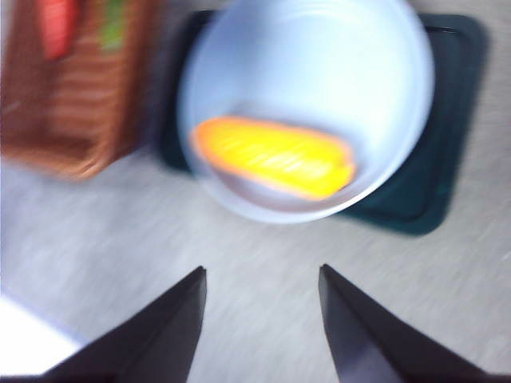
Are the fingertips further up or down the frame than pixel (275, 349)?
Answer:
In the frame, the fingertips appear further up.
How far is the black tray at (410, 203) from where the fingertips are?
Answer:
It measures 6.9 inches.
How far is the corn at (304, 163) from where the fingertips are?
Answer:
It measures 5.6 inches.
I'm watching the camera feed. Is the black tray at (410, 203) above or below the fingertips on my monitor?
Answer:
In the 2D image, the black tray at (410, 203) is above the fingertips.
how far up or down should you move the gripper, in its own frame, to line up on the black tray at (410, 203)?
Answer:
Move 1.2 inches down.
